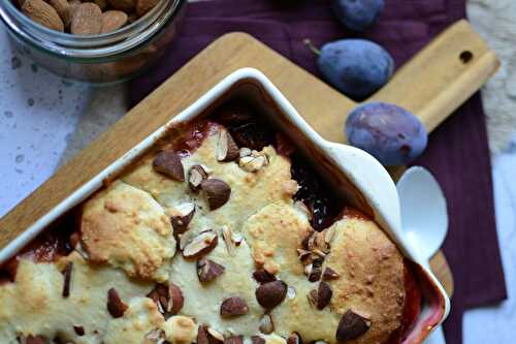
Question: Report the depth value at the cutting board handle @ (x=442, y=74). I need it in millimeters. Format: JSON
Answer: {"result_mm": 663}

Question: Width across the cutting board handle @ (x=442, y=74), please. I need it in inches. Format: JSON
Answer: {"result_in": 1.5}

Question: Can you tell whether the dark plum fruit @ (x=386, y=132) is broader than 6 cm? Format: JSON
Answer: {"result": false}

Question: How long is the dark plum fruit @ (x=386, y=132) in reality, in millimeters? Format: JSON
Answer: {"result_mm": 45}

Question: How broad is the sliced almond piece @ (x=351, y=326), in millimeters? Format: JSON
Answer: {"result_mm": 13}

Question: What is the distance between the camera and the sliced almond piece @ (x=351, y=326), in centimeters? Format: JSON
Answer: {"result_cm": 55.8}

